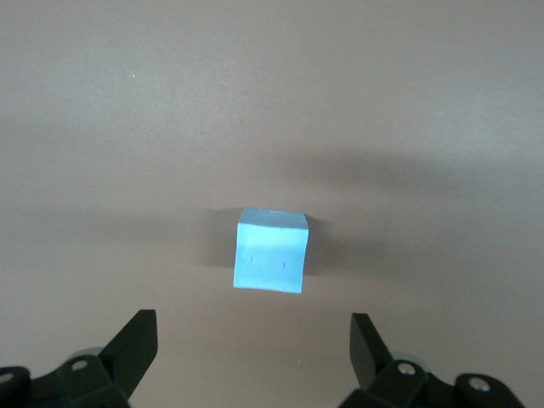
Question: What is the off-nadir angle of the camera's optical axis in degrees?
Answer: 12°

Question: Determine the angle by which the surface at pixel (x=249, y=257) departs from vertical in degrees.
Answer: 86°

